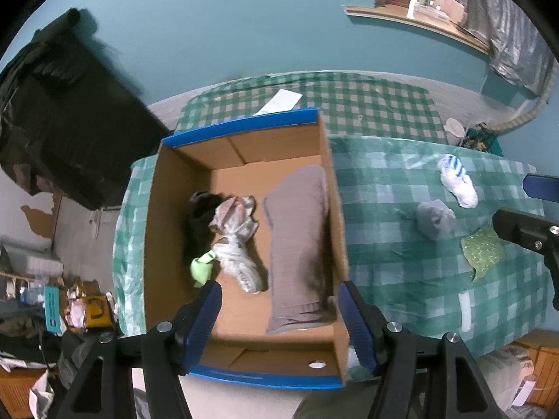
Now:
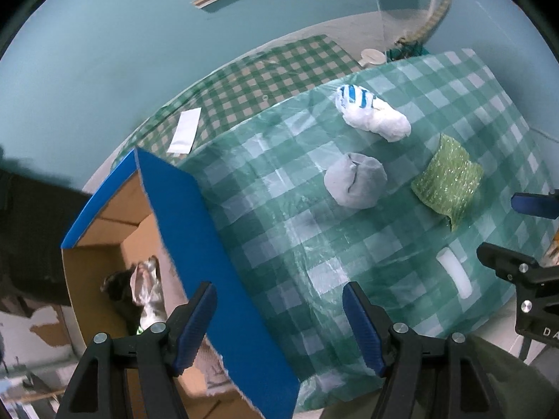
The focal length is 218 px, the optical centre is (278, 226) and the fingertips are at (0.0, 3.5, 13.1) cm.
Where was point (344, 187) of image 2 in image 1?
[432, 219]
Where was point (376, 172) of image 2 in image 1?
[451, 220]
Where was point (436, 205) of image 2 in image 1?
[471, 260]
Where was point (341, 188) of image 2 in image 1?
[429, 219]
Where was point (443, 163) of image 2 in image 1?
[484, 236]
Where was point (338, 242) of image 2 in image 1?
[407, 254]
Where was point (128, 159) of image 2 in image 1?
[306, 112]
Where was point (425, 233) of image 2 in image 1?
[458, 274]
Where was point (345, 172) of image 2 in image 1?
[437, 210]
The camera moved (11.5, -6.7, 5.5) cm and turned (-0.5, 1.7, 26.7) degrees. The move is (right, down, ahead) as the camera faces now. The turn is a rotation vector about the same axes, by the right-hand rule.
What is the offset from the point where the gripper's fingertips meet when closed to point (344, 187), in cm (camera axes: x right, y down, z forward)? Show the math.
In image 1: (432, 219)
Lens distortion: too large to triangulate
Depth by eye ≈ 18.9 cm
Right of the camera ≈ 6.0 cm
Down from the camera ≈ -3.6 cm
From the fingertips = (right, down, depth) - fingertips = (6.0, -3.6, 18.9) - (0.0, 3.5, 13.1) = (6.0, -7.1, 5.8) cm
Between the fingers? no
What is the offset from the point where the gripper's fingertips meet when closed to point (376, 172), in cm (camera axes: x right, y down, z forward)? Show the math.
In image 1: (451, 220)
Lens distortion: too large to triangulate
Depth by eye ≈ 18.6 cm
Right of the camera ≈ 9.3 cm
Down from the camera ≈ -5.1 cm
From the fingertips = (right, down, depth) - fingertips = (9.3, -5.1, 18.6) - (0.0, 3.5, 13.1) = (9.3, -8.6, 5.5) cm
Between the fingers? no
